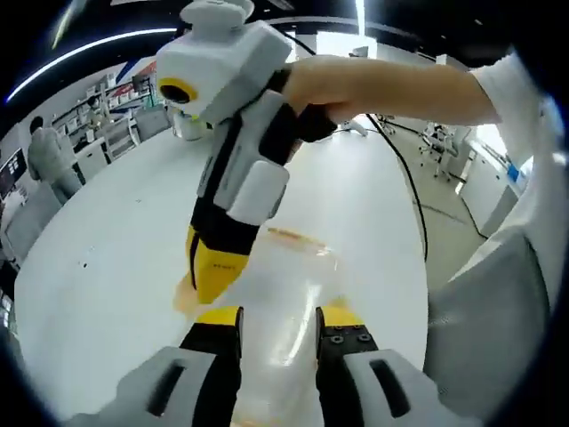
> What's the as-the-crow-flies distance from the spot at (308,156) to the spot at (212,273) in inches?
about 18.5 in
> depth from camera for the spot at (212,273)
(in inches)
about 4.0 in
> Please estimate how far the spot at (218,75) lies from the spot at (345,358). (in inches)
about 5.1 in
